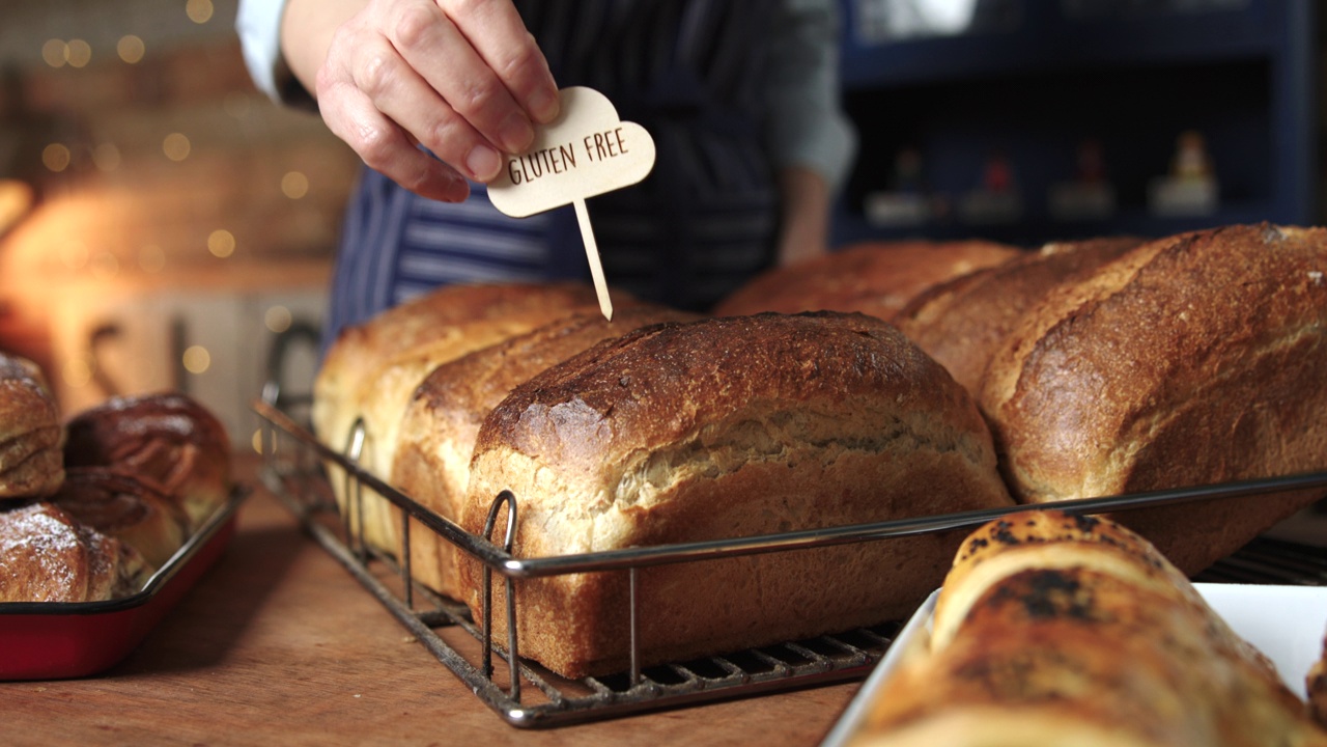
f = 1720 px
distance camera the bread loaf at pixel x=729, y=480 Approx. 25.5 inches.
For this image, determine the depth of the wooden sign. Approx. 28.4 inches.
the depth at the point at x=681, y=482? Approx. 25.1 inches.
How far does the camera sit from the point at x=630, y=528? Approx. 24.9 inches.
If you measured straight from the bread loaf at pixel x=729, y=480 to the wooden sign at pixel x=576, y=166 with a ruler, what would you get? Approx. 6.3 inches.
